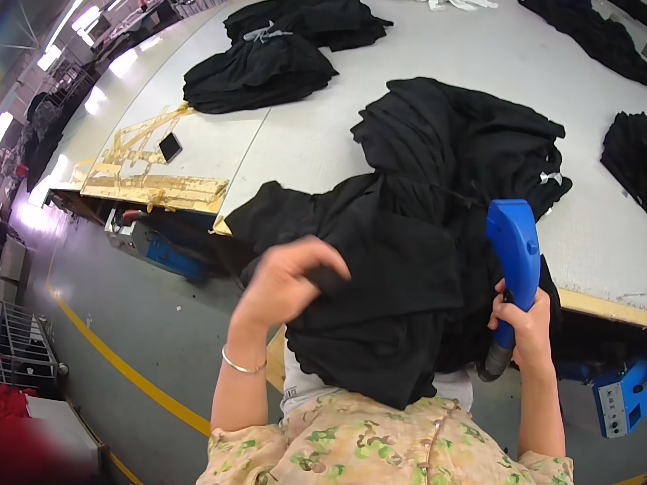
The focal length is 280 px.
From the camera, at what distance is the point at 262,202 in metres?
0.644

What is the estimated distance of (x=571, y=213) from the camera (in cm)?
45.9

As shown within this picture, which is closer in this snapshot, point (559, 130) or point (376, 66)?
point (559, 130)

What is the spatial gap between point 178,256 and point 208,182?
2.383 feet

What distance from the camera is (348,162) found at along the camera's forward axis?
657mm

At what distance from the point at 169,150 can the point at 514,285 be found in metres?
1.094

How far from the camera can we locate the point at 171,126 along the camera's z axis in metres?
0.962

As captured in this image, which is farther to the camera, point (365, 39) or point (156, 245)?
point (156, 245)

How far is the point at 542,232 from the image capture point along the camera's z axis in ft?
1.539

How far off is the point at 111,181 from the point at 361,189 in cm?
120.6

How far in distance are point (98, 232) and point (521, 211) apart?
3099 millimetres

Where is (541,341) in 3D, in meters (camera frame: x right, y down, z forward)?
(0.257, 0.114, 0.239)

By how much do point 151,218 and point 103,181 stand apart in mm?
384

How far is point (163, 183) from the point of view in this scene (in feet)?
2.747

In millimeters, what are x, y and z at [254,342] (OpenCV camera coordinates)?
(-83, 116, 307)

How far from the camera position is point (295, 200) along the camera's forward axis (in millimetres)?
613

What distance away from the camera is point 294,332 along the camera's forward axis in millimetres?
463

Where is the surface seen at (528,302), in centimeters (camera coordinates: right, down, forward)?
(24.6, 6.8, 26.4)

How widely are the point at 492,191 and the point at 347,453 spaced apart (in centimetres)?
41.6

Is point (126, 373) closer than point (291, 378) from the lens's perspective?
No

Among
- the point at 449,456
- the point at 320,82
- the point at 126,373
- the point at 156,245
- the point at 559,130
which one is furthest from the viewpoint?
the point at 126,373

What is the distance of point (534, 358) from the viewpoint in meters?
0.239

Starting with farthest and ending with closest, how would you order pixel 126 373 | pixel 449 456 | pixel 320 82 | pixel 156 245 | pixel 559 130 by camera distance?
pixel 126 373, pixel 156 245, pixel 320 82, pixel 559 130, pixel 449 456
